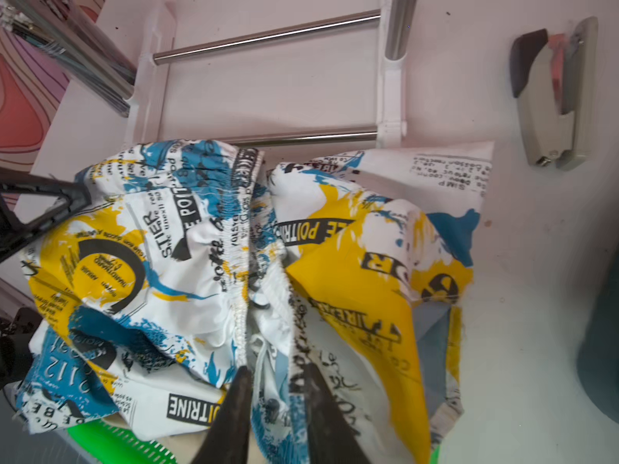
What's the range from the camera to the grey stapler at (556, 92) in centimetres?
The depth of the grey stapler at (556, 92) is 31.5 centimeters.
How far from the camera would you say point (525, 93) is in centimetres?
In this image, the depth of point (525, 93) is roughly 32.3 centimeters.
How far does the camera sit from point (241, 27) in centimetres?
Relative to the camera, point (241, 27) sits at a depth of 44.5 centimeters.
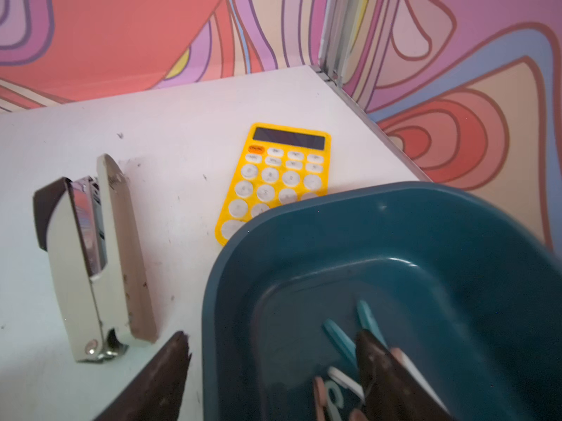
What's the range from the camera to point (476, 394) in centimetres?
The depth of point (476, 394) is 14.1 centimeters.
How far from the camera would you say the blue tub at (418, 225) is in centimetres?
In this image, the depth of the blue tub at (418, 225) is roughly 16.1 centimeters.
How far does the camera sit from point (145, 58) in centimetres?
Relative to the camera, point (145, 58) sits at a depth of 32.8 centimeters.
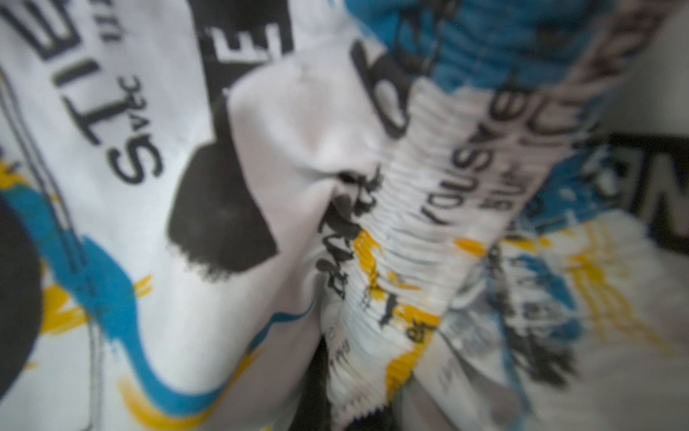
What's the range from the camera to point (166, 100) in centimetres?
The depth of point (166, 100) is 4.7 centimeters.
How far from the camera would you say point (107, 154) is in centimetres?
In this image, the depth of point (107, 154) is roughly 4.8 centimeters.
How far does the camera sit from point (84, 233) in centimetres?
Relative to the camera, point (84, 233) sits at a depth of 5.1 centimeters.
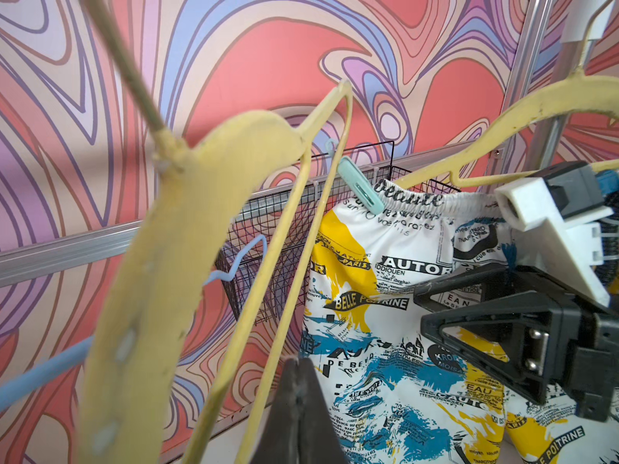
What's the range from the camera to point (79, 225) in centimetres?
The depth of point (79, 225) is 32.9 centimeters.
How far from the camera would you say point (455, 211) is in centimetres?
In this image, the depth of point (455, 211) is roughly 24.8 centimeters.
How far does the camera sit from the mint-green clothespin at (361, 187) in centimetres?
Relative to the camera, the mint-green clothespin at (361, 187) sits at a depth of 24.6 centimeters.
